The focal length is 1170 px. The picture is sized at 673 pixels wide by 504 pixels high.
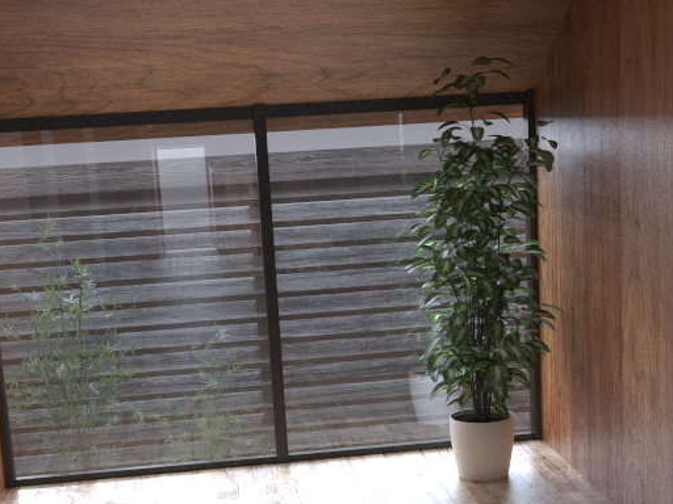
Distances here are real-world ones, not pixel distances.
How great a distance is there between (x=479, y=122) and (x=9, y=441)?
244cm

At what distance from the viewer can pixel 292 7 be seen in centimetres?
437

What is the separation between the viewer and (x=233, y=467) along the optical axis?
5.07m

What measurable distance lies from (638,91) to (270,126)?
65.8 inches

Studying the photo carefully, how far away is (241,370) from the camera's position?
5.07 metres

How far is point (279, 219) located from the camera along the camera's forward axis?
5.02 meters

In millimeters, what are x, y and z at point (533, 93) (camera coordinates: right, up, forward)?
(843, 674, 5066)

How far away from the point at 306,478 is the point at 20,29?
2.10 metres

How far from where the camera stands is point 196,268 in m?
5.00

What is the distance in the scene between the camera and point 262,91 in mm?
4849

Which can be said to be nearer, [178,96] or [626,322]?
[626,322]

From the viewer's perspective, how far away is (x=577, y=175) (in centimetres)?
455

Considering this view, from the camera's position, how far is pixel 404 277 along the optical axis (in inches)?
201

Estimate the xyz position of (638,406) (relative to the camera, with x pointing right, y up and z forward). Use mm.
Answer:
(1054, -539, 4029)

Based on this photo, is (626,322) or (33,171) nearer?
(626,322)

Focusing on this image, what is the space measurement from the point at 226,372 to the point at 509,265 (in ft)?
4.49

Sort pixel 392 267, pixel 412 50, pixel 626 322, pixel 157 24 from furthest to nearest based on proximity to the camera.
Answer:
1. pixel 392 267
2. pixel 412 50
3. pixel 157 24
4. pixel 626 322

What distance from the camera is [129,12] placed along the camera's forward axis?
14.1ft

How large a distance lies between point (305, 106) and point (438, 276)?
994 mm

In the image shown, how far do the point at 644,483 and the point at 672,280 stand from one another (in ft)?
2.58

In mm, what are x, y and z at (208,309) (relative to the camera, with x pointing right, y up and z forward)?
(-552, -248, 5023)

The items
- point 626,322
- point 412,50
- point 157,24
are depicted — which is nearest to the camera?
point 626,322

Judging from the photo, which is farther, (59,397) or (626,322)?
(59,397)
